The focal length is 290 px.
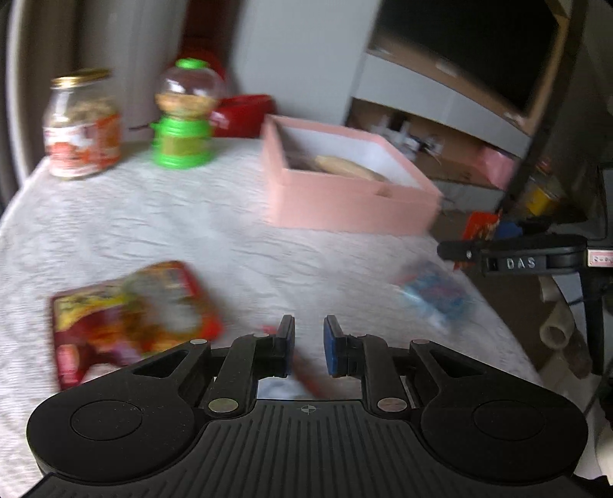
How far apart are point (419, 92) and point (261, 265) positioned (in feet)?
4.050

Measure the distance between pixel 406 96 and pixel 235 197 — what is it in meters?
1.106

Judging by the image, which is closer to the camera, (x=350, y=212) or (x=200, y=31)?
(x=350, y=212)

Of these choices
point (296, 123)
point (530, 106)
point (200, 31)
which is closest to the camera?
point (296, 123)

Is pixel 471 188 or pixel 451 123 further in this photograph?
pixel 471 188

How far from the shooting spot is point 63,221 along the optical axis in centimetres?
22.2

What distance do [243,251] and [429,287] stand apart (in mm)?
191

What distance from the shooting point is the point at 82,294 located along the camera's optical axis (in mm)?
161

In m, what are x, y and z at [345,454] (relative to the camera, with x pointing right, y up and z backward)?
(0.007, -0.039, -0.046)

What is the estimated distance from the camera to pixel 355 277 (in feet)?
0.878

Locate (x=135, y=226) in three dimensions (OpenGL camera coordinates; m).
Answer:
(-0.171, 0.027, -0.246)

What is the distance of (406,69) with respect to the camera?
977mm

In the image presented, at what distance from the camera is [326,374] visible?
18.4 centimetres

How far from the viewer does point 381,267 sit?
0.288 metres

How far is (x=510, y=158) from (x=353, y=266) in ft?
7.236

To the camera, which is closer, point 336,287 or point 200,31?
point 336,287

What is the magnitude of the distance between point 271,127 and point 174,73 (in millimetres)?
155

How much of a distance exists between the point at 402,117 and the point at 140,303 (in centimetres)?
172.8

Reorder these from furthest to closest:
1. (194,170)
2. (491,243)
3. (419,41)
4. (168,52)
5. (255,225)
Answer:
(419,41)
(168,52)
(194,170)
(255,225)
(491,243)

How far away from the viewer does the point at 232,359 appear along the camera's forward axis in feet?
0.270

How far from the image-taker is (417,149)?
5.475 feet

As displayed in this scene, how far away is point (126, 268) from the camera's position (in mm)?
208

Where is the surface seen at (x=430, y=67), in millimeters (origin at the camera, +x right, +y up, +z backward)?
(639, 974, -1165)
